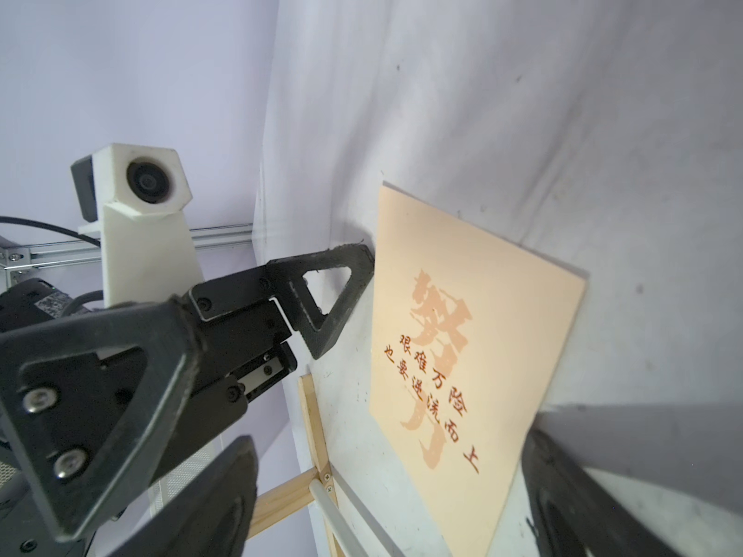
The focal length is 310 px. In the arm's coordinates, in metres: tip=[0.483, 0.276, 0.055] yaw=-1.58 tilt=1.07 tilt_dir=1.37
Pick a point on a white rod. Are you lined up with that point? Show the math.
White rod: at (332, 519)
Spot straight below the gripper: (485, 405)
Offset right in the picture ≈ -0.136 m
Offset up in the picture ≈ -0.200 m
Picture right, in the arm's axes = (cos(yaw), sin(yaw)) = (cos(-1.58), sin(-1.58)) = (-0.009, -1.000)
Picture up, in the arm's axes = (-sin(yaw), cos(yaw)) = (1.000, -0.009)
Move = offset right * picture right + offset up * picture up = -0.136 * (-0.009, -1.000) + (-0.200) * (1.000, -0.009) = (-0.199, 0.138) m
Target = tip + move = (0.483, 0.276) + (-0.199, 0.138) = (0.284, 0.414) m
Distance to move = sqrt((-0.199)^2 + 0.138^2) = 0.242 m
Lined up (within 0.02 m)? 0.242 >= 0.02, so no
